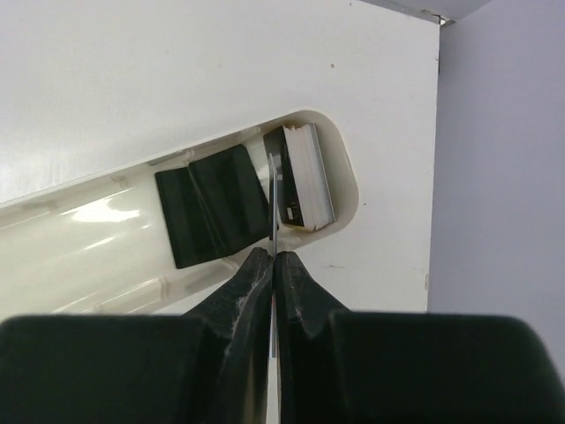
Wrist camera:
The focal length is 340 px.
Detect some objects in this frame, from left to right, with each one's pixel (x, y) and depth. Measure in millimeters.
- white plastic tray: [101, 245], 286 mm
- black wallet: [215, 206], 299 mm
- stack of cards: [305, 201], 313 mm

